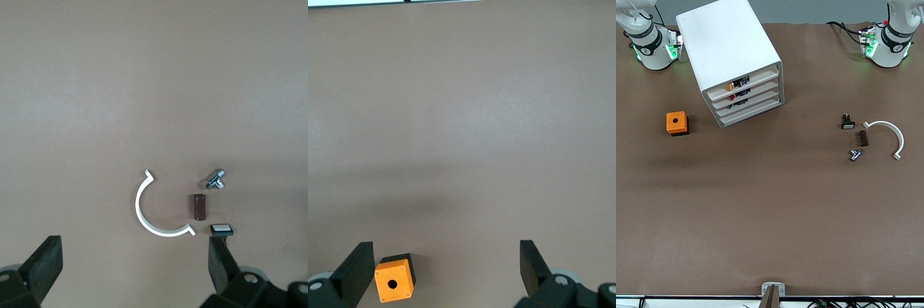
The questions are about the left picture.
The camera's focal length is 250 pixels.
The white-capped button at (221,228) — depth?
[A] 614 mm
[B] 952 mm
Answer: [A]
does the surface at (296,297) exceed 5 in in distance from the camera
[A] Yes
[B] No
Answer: [B]
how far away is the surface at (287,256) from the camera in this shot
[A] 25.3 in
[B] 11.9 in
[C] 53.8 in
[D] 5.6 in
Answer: [A]
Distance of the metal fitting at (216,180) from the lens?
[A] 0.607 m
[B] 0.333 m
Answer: [A]
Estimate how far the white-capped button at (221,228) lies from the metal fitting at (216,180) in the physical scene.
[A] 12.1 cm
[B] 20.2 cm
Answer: [A]
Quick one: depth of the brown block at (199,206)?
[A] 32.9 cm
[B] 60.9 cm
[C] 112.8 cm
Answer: [B]
